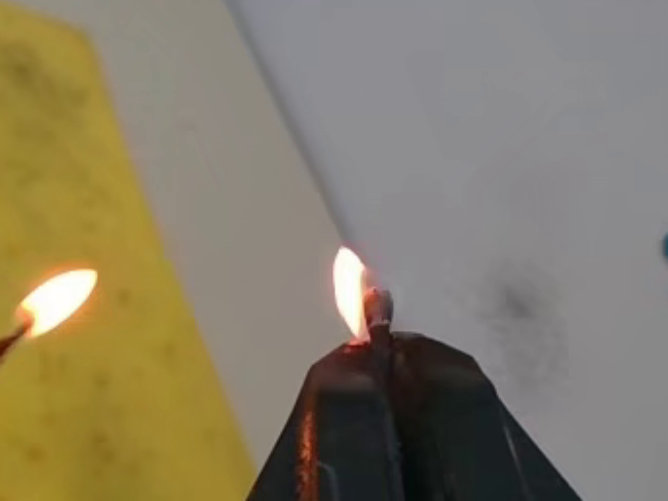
(1) Distance of the surface at column 657, row 215 from camera < 100 centimeters? (Y/N)
Solution: Y
(2) What's the camera depth reading for the surface at column 26, row 172? Reply in plain English.
Solution: I'd say 39.2 centimeters.
(3) How far off is the surface at column 59, row 480 from whoever took this picture? Reply in plain English.
Solution: It's 29.6 centimeters away.
(4) Checking: how far is the surface at column 312, row 381 from my camera right now? Reply in plain English.
Solution: The camera is 8.0 centimeters from the surface at column 312, row 381.
(5) Guess how far the surface at column 587, row 365 is from the lens. Reply in plain English.
Solution: Close to 57.9 centimeters.
(6) What's the distance between the surface at column 59, row 480 and the surface at column 80, row 365? Reply in plain English.
Solution: They're about 6.0 centimeters apart.
